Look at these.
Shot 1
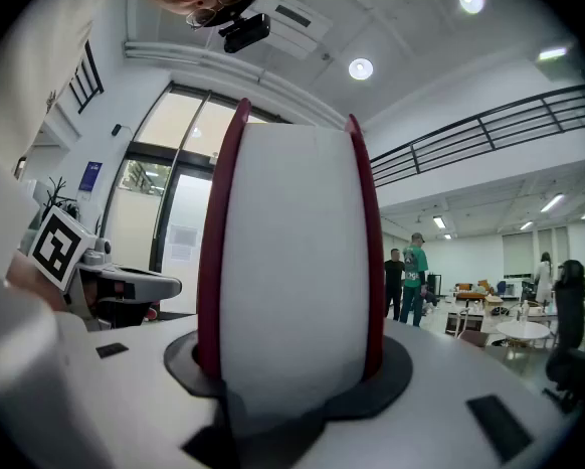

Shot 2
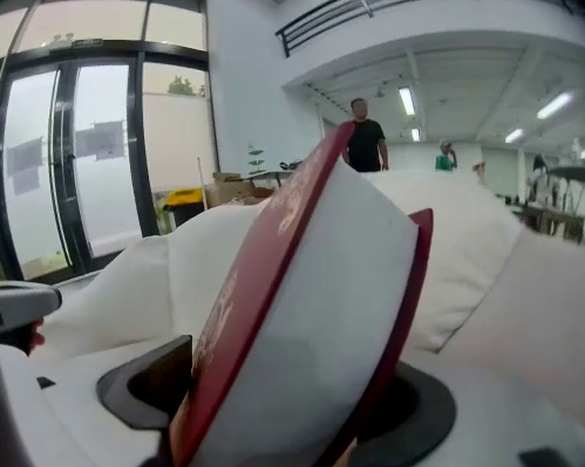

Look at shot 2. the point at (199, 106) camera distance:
1.9m
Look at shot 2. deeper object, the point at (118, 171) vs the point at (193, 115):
the point at (193, 115)
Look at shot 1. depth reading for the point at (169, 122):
1.9m
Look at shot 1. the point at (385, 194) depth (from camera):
2.9m
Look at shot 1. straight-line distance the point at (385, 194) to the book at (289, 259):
3.5m
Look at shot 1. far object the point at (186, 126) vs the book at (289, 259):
the point at (186, 126)
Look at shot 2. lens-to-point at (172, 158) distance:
1.7m
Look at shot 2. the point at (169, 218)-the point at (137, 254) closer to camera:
the point at (137, 254)
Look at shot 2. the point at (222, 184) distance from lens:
1.7m
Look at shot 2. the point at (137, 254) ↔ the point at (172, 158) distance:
2.0m
